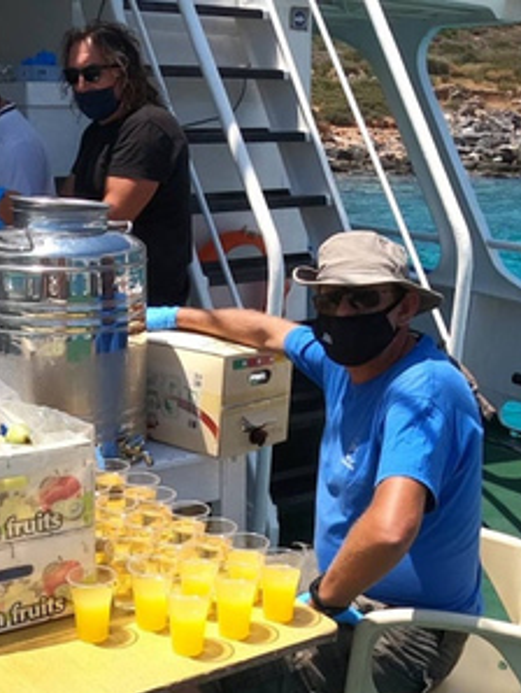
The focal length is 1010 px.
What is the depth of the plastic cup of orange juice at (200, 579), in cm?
179.7
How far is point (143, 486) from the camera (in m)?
2.313
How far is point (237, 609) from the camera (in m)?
1.747
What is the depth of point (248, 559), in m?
1.849
